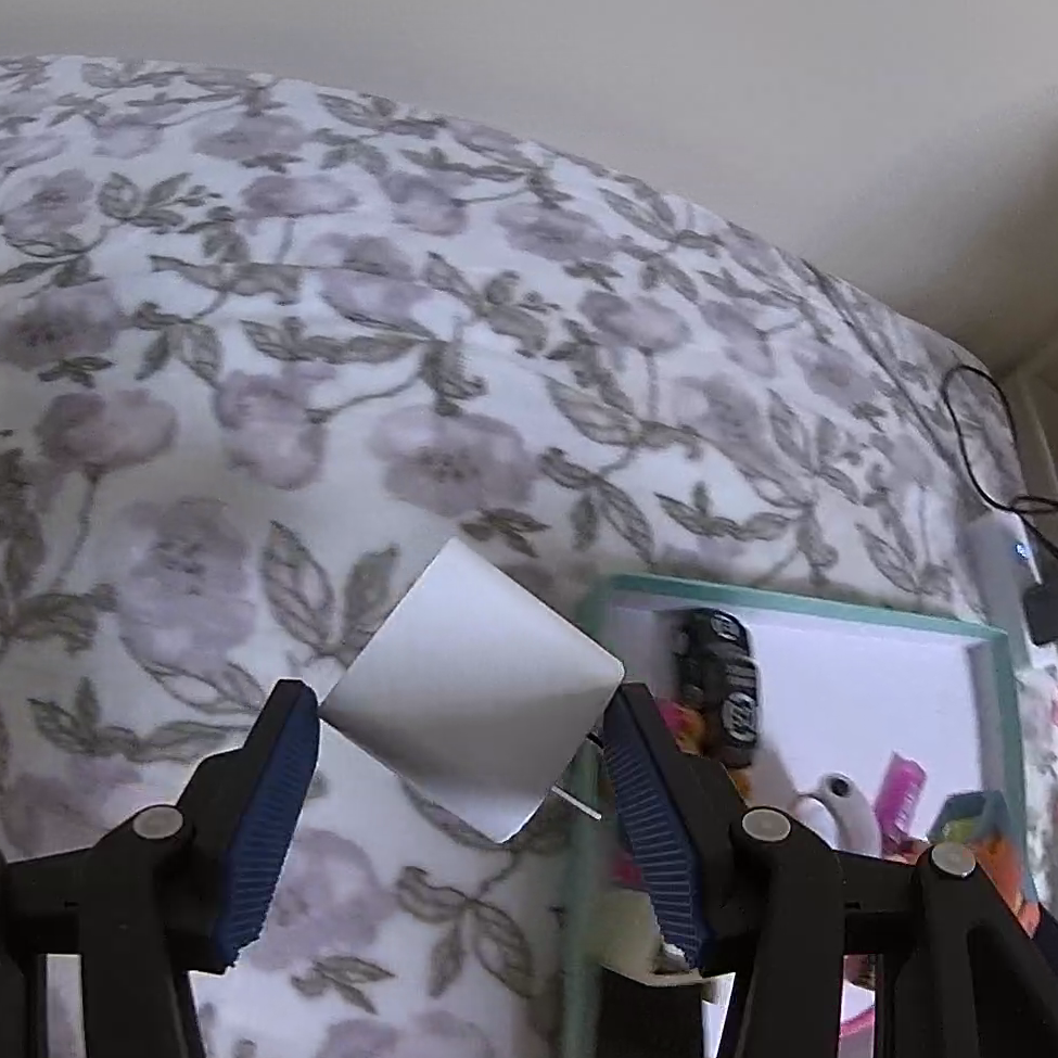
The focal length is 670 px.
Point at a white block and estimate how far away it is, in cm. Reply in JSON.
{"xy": [480, 699], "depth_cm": 11.2}
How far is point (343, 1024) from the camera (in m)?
0.187
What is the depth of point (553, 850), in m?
0.234
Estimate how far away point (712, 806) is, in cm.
8.2
